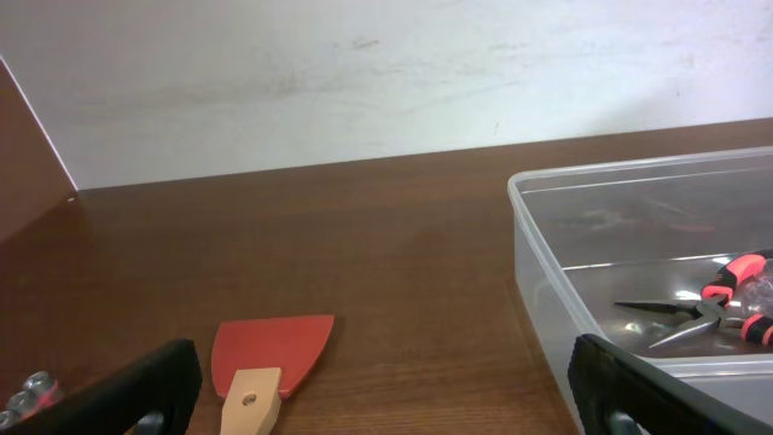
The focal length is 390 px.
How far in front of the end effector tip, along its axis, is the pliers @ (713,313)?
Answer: I'd say 150 millimetres.
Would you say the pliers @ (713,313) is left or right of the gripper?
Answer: Right.
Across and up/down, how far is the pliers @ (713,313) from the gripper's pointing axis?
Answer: Go 234 millimetres to the right and 111 millimetres down.
